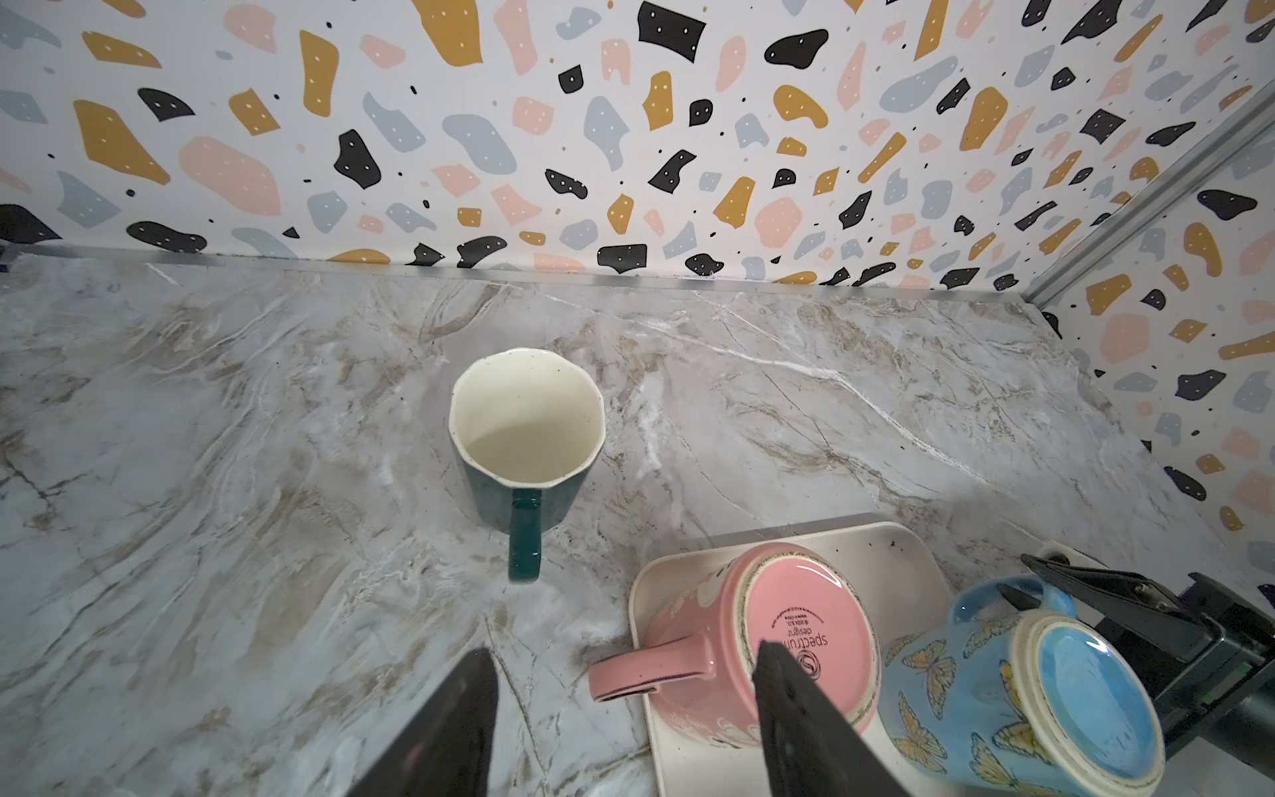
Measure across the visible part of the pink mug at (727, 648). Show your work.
True size ≈ 14.4 cm
Edges: (592, 667), (872, 629)
Apparent size = √((872 - 592)² + (667 - 629)²) = 283 px
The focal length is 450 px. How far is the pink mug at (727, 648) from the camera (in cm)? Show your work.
Distance = focal length × true size / apparent size = 450 × 14.4 / 283 = 22.9 cm
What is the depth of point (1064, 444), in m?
0.514
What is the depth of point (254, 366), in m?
0.337
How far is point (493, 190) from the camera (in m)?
0.403
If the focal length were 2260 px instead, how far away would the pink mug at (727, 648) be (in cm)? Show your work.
Distance = focal length × true size / apparent size = 2260 × 14.4 / 283 = 115.0 cm
